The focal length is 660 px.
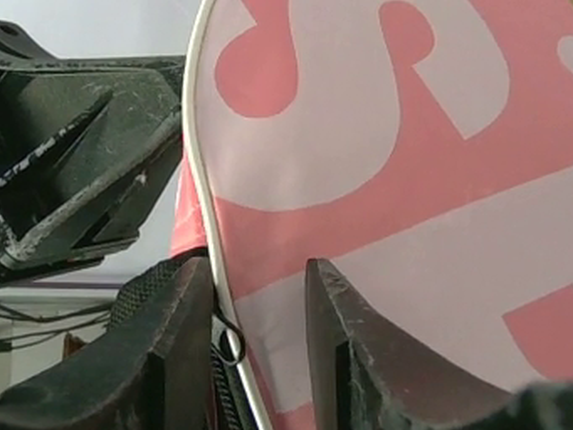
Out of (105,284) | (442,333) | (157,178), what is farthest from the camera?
(105,284)

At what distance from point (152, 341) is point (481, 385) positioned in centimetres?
4.4

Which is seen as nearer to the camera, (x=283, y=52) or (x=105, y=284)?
(x=283, y=52)

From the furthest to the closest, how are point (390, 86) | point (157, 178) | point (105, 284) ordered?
point (105, 284) > point (157, 178) > point (390, 86)

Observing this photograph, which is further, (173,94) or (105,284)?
(105,284)

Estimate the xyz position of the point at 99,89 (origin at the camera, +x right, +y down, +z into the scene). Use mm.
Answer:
(-56, -38, 196)

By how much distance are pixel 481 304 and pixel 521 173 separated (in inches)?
1.65

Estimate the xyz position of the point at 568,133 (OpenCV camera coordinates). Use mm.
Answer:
(82, -24, 193)

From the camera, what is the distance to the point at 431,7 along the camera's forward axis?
200mm

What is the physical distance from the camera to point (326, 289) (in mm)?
118

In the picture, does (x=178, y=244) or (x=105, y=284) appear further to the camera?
(x=105, y=284)

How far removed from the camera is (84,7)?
50.1cm

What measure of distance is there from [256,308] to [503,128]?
0.293ft

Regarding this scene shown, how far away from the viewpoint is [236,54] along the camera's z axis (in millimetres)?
176

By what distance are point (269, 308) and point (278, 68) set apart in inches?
2.58

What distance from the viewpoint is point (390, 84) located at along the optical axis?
0.18 metres

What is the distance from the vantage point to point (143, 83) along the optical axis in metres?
0.19

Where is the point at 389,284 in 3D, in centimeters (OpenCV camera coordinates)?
(2.5, 1.7, 16.1)

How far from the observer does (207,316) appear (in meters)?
0.13

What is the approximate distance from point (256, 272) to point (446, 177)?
0.06 m

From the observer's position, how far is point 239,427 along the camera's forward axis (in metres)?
0.15

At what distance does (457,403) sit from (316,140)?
10.9cm

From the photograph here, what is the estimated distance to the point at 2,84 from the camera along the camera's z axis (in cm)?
21.4
